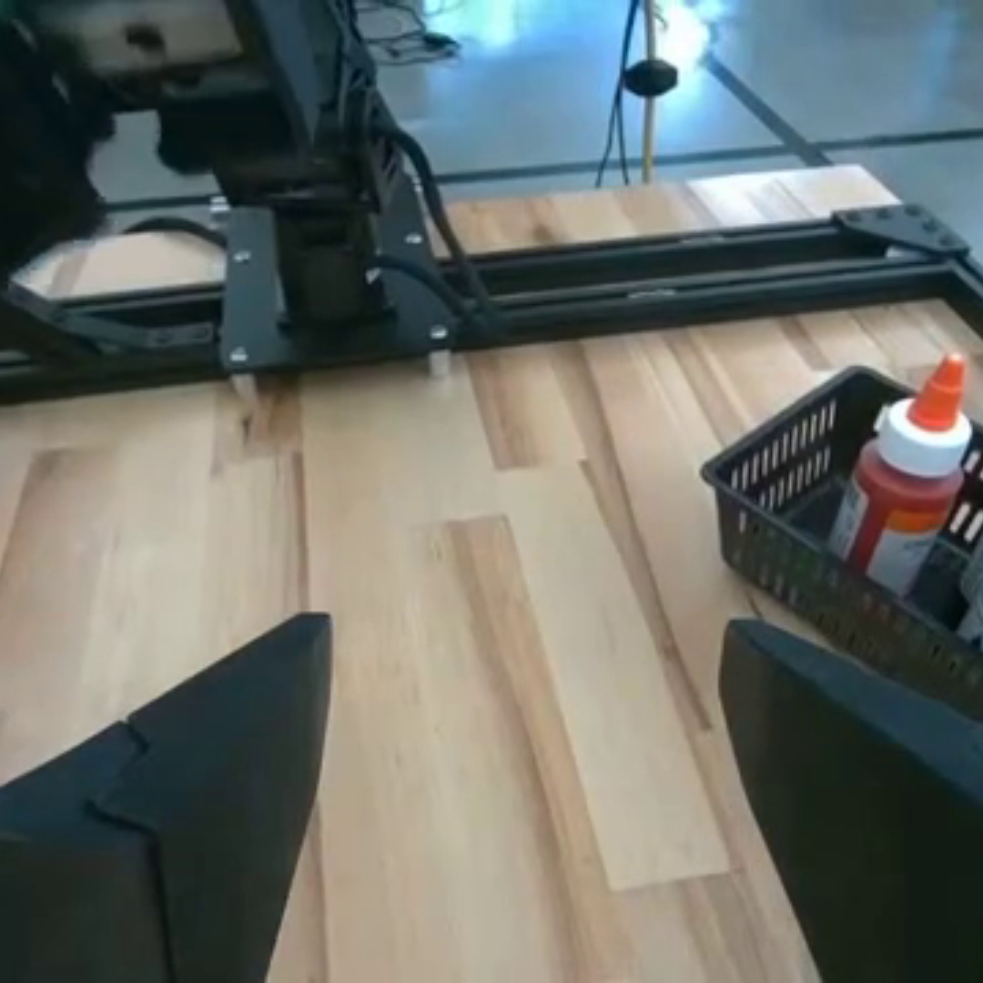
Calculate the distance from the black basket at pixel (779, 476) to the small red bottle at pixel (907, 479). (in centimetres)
Approximately 8.7 centimetres
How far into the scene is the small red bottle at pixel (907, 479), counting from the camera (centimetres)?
Approximately 30.1 centimetres
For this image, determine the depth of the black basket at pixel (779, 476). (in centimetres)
Approximately 38.7 centimetres
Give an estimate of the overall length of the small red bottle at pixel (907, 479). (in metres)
Approximately 0.082 metres
